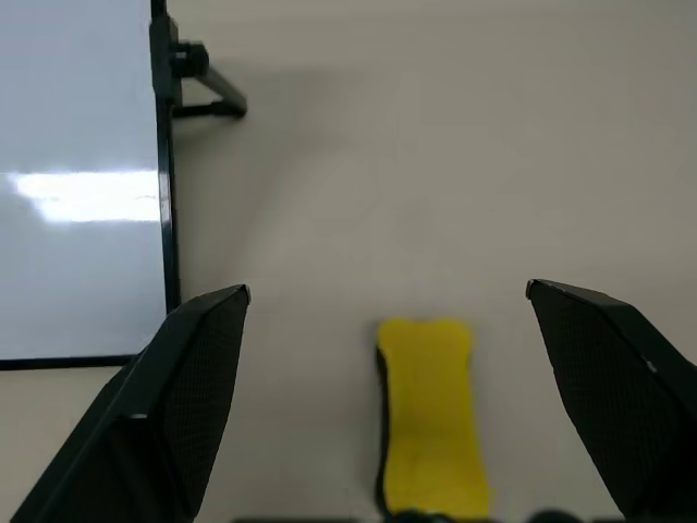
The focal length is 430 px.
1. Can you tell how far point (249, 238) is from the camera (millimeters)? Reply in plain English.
In camera coordinates, point (249, 238) has a depth of 213 mm.
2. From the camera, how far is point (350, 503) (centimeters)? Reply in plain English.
The z-distance from the camera to point (350, 503) is 15.9 cm.
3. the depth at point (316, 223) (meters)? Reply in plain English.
Along the camera's viewing axis, point (316, 223) is 0.220 m out.
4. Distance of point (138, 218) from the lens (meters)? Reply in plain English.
Looking through the camera, point (138, 218) is about 0.183 m away.
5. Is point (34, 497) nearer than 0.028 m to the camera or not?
No.
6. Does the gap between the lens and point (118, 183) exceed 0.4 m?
No.
